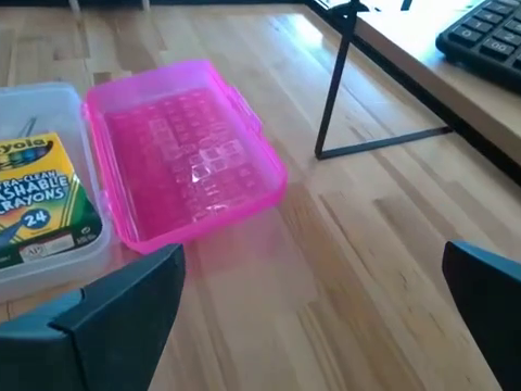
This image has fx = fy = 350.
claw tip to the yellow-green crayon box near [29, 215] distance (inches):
8.4
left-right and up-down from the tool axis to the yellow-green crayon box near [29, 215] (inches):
7.0 left; 1.4 down
